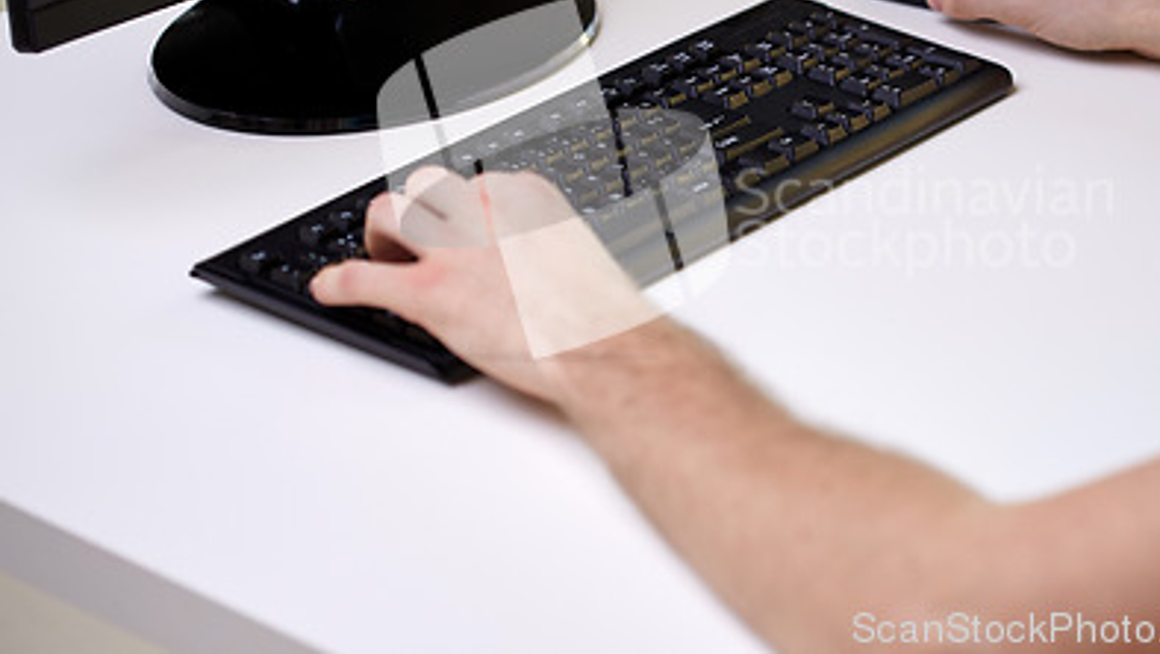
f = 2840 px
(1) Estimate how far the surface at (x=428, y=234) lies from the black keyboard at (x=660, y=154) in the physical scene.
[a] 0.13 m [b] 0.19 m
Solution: a
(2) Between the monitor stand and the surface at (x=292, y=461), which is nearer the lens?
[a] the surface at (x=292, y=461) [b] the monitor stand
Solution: a
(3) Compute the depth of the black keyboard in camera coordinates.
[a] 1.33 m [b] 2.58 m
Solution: a
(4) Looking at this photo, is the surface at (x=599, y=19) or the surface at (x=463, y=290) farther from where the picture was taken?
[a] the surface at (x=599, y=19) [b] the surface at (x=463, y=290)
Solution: a
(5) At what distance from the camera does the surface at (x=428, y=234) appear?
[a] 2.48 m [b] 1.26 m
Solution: b
